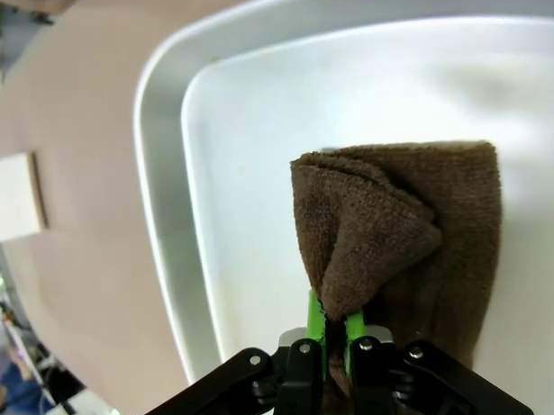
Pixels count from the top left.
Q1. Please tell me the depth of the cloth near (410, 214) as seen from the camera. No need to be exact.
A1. 0.11 m

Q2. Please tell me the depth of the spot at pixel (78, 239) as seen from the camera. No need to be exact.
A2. 0.31 m

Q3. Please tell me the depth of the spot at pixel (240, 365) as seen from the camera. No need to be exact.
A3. 0.09 m

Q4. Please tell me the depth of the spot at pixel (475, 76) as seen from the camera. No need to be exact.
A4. 0.11 m

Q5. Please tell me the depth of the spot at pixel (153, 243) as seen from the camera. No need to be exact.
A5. 0.19 m

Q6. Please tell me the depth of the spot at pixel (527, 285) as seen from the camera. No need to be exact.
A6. 0.11 m

